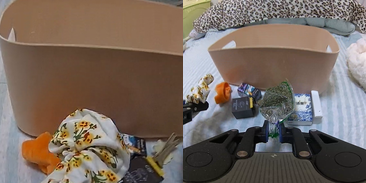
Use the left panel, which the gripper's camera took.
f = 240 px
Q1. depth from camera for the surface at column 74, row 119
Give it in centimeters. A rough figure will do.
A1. 15

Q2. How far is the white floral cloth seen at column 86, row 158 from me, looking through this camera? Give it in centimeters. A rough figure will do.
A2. 12

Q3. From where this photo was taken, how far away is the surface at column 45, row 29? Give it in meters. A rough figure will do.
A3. 0.36

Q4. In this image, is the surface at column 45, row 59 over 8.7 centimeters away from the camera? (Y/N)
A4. Y

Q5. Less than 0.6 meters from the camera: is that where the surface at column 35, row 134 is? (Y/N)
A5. Y

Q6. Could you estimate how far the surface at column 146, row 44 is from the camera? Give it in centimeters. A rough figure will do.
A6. 40

